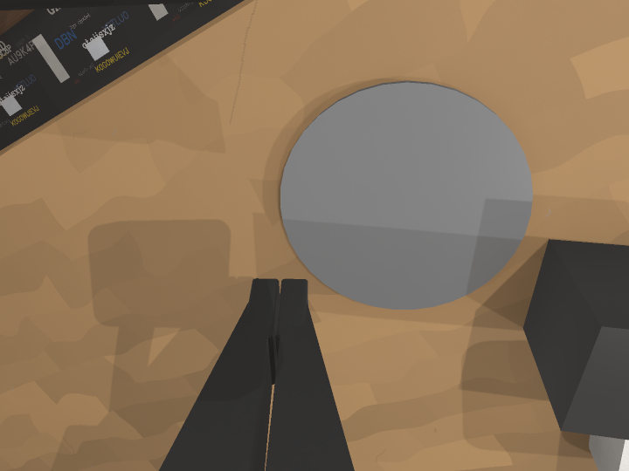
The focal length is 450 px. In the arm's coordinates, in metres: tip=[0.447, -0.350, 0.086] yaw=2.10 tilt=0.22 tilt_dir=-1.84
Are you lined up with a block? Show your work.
Block: at (584, 335)
Spot straight below the gripper: (321, 199)
Gap right in the image ~ 0.095 m
Gap up in the image ~ -0.021 m
Image right, in the arm's axes = (cos(yaw), sin(yaw)) = (cos(2.10), sin(2.10)) = (-0.505, 0.863)
Image up, in the arm's axes = (-sin(yaw), cos(yaw)) = (-0.863, -0.505)
Move = gap right * image right + gap up * image up = 0.095 * (-0.505, 0.863) + (-0.021) * (-0.863, -0.505) = (-0.030, 0.093) m
Target = tip + move = (0.447, -0.350) + (-0.030, 0.093) = (0.417, -0.257) m
Distance to move = sqrt((-0.030)**2 + 0.093**2) = 0.098 m
Lined up (within 0.02 m)? 0.098 >= 0.02, so no
